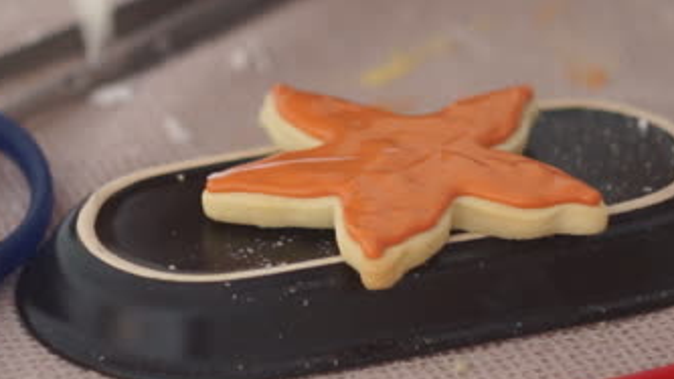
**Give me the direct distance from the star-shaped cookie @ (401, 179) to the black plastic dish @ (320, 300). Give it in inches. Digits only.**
1.3

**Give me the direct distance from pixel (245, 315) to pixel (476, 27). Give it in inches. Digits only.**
7.7

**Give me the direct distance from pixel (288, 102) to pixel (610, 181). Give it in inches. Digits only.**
3.0

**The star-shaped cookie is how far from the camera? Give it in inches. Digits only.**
15.3

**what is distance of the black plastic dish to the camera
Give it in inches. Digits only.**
14.8

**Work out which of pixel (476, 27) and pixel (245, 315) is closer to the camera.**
pixel (245, 315)

